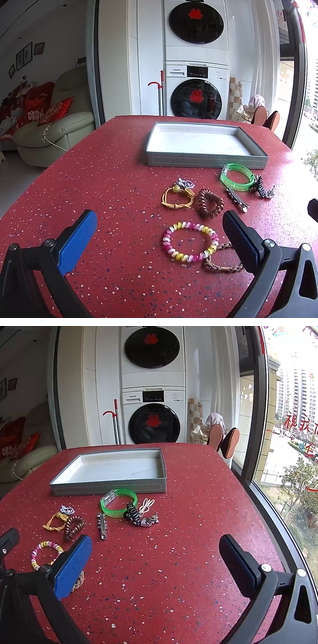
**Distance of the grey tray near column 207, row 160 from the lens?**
0.310 meters

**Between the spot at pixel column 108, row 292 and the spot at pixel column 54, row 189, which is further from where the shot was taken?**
The spot at pixel column 54, row 189

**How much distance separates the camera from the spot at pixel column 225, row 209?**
0.219 meters

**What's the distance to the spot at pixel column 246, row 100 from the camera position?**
1.286 meters

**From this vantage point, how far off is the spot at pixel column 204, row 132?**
0.487 meters

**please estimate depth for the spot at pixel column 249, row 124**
0.602 meters

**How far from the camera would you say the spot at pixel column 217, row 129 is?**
0.478 meters

